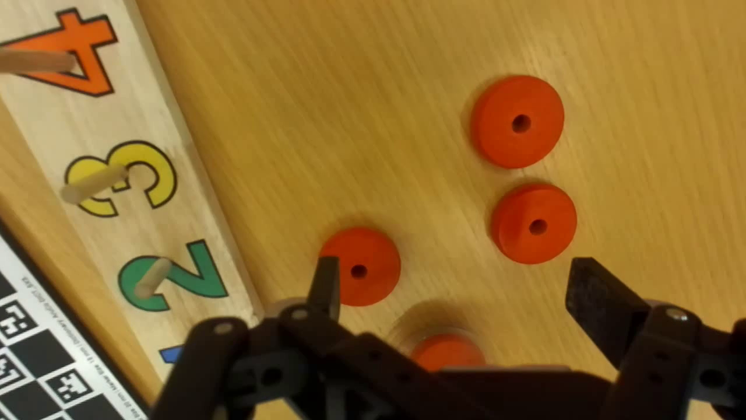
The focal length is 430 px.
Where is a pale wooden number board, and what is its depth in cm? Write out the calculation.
Position in the image: (136, 120)
Edge pixels: (61, 198), (193, 143)
Apparent size = sqrt((193 - 61)^2 + (198 - 143)^2) = 143 px
Physical size ≈ 4.8 cm
Depth = focal length * physical size / apparent size = 430 * 4.8 / 143 = 14.4 cm
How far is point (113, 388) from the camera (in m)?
0.20
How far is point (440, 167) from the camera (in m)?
0.18
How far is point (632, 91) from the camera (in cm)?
17.4
